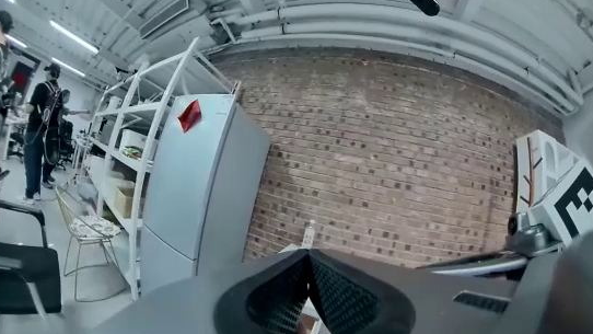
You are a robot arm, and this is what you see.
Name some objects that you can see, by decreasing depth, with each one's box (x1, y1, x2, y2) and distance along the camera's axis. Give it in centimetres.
- white bottle: [301, 220, 315, 249], 102.3 cm
- red paper: [178, 100, 201, 133], 74.9 cm
- white refrigerator: [140, 94, 270, 295], 69.5 cm

